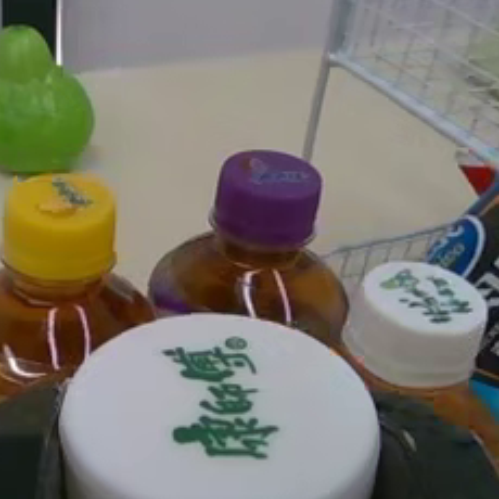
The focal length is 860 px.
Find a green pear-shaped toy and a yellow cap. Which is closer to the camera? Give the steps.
Green pear-shaped toy: at (31, 105), depth ~ 51.6 cm
Yellow cap: at (61, 218), depth ~ 21.6 cm
Comparison: 21.6 < 51.6
Closer: yellow cap
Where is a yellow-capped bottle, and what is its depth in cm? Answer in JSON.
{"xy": [37, 315], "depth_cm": 22.6}
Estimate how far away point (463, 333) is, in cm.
18.6
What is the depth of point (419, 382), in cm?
19.1
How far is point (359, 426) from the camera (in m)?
0.080
